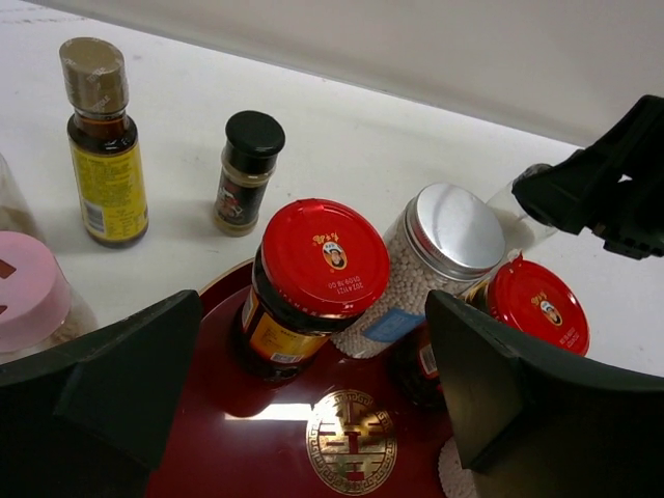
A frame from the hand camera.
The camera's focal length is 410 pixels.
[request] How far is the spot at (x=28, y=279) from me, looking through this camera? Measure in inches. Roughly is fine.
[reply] Approx. 7 in.
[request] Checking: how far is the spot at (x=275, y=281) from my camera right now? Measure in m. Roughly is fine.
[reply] Approx. 0.18 m.
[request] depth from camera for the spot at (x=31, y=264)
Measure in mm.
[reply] Approx. 181 mm.
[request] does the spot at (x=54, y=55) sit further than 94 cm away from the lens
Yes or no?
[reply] No.
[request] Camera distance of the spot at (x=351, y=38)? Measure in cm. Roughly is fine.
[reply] Approx. 51 cm.
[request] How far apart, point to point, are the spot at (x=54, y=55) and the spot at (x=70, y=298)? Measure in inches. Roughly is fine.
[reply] Approx. 12 in.
